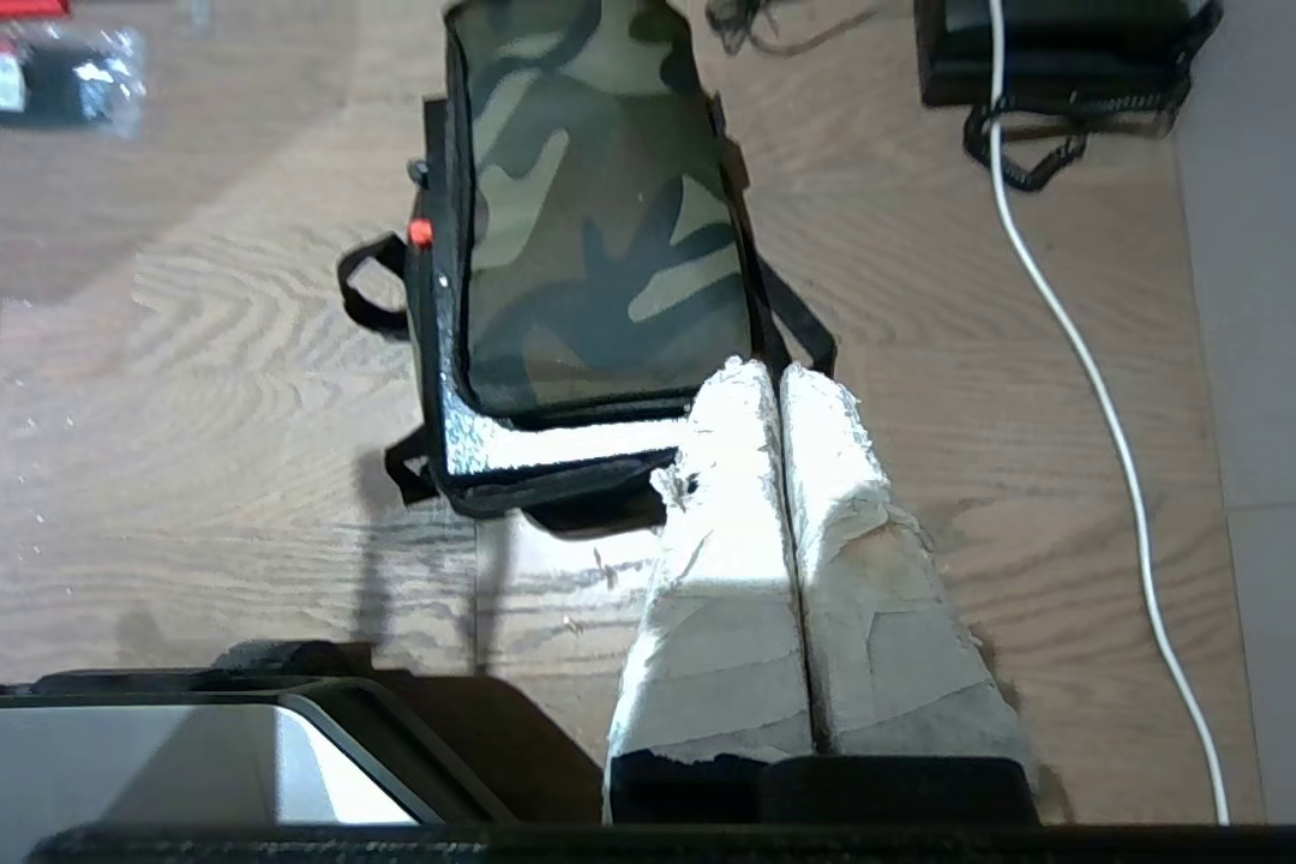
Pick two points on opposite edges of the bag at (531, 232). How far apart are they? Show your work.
Real size: about 31.8 cm
Edges: (447, 52), (644, 475)
Size in pixels = sqrt((644 - 447)^2 + (475 - 52)^2) = 467 px
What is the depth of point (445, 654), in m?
0.626
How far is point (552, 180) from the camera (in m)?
0.495
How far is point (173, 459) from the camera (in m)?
0.661
